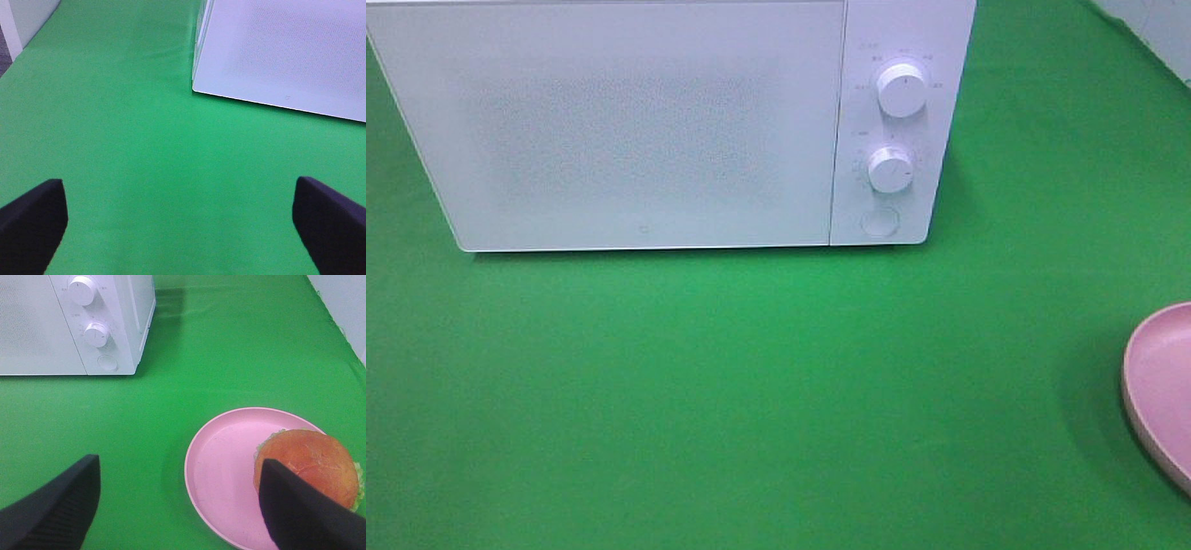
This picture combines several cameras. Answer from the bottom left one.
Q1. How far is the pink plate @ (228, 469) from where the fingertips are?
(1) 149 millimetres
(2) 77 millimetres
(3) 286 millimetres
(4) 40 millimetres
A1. (3)

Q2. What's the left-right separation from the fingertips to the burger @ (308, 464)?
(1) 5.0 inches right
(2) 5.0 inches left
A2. (1)

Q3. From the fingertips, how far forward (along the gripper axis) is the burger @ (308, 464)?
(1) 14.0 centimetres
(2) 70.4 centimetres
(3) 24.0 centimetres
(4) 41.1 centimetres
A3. (1)

